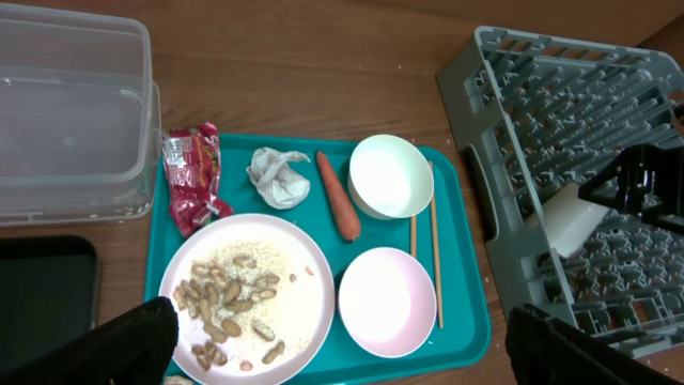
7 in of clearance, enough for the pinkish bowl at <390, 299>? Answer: yes
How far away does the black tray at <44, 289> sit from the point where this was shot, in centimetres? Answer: 34.0 cm
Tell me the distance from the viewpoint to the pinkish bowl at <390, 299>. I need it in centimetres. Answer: 43.0 cm
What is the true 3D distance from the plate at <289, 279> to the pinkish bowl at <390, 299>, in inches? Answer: 5.0 in
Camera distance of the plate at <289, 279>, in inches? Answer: 16.0 in
